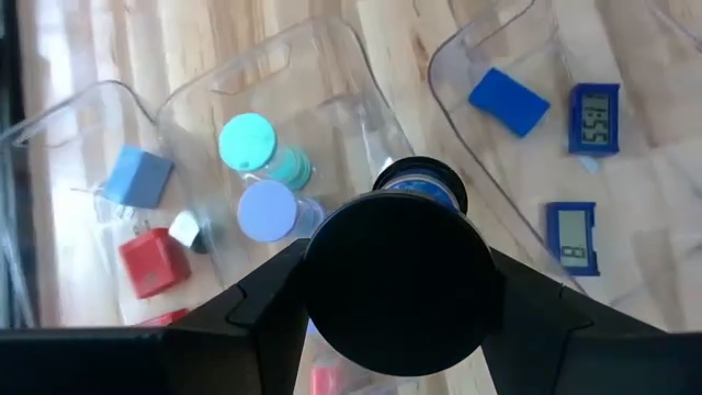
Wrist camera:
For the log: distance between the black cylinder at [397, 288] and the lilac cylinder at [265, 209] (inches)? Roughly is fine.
Roughly 7 inches.
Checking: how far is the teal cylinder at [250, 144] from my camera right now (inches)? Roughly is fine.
Roughly 10 inches.
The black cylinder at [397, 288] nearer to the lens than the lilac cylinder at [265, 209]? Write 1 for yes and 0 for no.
1
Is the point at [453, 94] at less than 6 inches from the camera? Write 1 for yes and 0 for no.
0
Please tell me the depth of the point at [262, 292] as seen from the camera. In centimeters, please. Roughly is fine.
Roughly 7 centimeters.
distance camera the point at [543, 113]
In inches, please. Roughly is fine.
Roughly 12 inches.
